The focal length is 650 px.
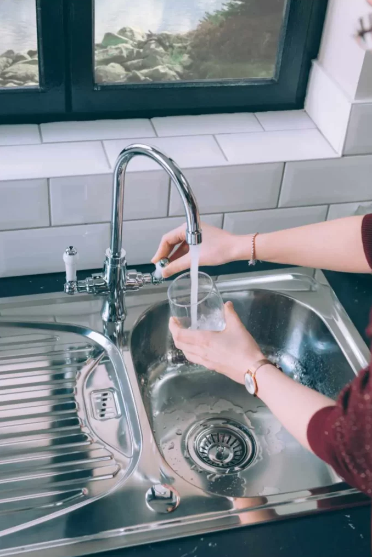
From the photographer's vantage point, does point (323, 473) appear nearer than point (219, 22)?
Yes

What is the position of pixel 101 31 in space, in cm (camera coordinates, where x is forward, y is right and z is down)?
(129, -17, -49)

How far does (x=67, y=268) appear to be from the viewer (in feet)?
3.59

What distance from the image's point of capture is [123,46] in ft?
4.33

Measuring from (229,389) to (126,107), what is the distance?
2.04 ft

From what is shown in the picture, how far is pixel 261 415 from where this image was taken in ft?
4.09

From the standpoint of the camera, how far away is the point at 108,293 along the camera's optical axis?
1.15 metres

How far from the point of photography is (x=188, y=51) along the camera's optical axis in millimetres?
1372

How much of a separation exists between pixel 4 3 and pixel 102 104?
263mm

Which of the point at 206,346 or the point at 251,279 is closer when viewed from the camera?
the point at 206,346

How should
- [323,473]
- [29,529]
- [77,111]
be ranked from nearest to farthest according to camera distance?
[29,529], [323,473], [77,111]

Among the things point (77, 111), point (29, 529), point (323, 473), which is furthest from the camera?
point (77, 111)

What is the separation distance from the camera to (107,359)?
117cm

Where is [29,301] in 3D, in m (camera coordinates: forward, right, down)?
(1.24, -0.30, 0.04)

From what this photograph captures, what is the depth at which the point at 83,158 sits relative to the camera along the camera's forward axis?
4.00 ft

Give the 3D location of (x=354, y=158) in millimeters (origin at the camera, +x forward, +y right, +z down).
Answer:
(1332, 348, -247)

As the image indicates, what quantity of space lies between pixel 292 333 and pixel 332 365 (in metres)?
0.13

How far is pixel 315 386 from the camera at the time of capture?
127cm

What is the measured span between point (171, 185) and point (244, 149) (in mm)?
176

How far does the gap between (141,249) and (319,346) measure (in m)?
0.40

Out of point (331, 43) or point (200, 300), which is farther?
point (331, 43)

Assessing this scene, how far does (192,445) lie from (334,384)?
0.96 feet

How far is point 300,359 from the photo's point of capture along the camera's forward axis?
4.28 ft
